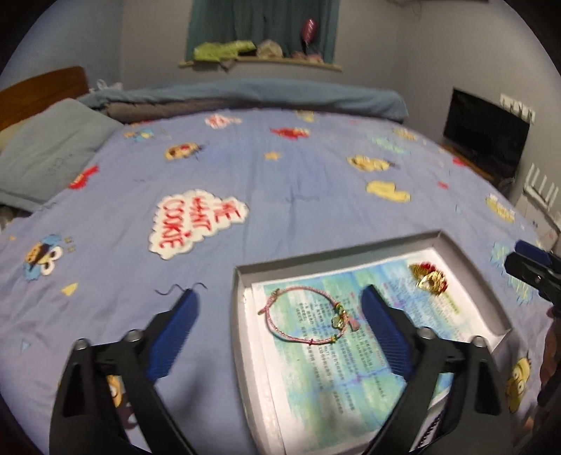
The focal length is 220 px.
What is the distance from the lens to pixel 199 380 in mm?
149

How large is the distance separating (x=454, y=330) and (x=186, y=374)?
29.1 cm

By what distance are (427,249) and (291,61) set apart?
220.1cm

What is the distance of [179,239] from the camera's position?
0.276 m

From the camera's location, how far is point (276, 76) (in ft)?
5.694

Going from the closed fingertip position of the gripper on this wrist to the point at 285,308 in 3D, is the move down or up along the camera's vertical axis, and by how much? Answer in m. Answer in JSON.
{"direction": "down", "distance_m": 0.044}

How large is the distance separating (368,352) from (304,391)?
0.071 meters

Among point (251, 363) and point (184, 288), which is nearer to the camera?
point (251, 363)

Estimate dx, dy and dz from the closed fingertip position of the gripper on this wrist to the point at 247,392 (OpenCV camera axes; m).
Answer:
(-0.025, 0.085, -0.004)

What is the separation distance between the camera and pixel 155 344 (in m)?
0.063

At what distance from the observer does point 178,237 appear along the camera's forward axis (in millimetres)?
279

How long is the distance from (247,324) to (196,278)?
83 millimetres

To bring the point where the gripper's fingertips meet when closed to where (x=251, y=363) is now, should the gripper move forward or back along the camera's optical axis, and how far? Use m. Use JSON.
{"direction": "forward", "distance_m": 0.034}

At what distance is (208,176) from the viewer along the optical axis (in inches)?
16.09

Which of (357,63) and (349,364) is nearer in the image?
(349,364)

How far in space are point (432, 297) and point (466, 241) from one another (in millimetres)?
185

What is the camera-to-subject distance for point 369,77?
1.809 m

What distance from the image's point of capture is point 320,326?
0.643ft

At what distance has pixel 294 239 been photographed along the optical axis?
0.289m

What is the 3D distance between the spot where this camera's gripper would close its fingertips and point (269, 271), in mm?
96

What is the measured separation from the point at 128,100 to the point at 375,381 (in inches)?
50.90

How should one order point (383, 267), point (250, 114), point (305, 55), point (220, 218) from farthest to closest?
point (305, 55)
point (250, 114)
point (220, 218)
point (383, 267)

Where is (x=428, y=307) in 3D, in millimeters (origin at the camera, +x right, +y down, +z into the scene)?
(176, 91, 202)

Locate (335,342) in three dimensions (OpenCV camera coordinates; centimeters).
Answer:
(5.2, 10.5, 18.2)

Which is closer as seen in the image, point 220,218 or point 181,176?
point 220,218

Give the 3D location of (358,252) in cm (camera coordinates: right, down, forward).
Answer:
(9.0, 2.4, 23.9)

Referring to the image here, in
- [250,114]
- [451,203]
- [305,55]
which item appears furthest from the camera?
[305,55]
